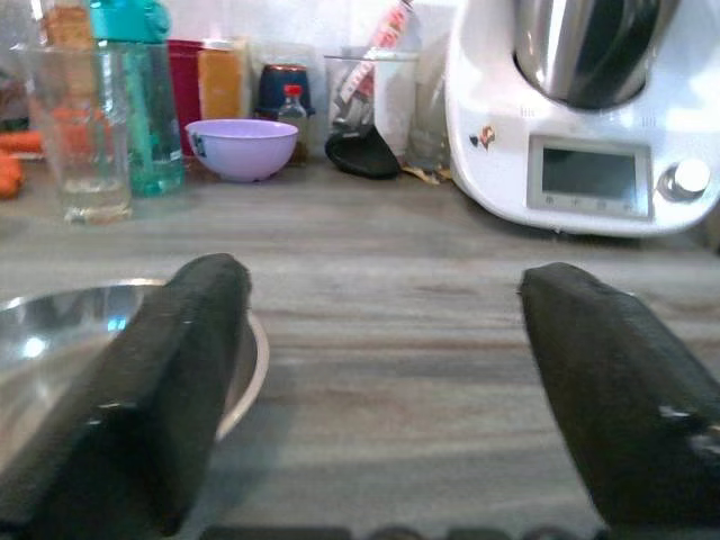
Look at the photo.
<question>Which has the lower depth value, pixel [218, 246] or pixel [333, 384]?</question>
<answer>pixel [333, 384]</answer>
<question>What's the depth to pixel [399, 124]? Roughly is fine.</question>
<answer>663 millimetres</answer>
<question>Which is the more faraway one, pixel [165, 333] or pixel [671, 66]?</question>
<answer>pixel [671, 66]</answer>
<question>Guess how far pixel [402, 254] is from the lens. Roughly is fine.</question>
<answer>393 millimetres</answer>
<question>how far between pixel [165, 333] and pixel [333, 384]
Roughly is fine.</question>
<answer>173 millimetres</answer>
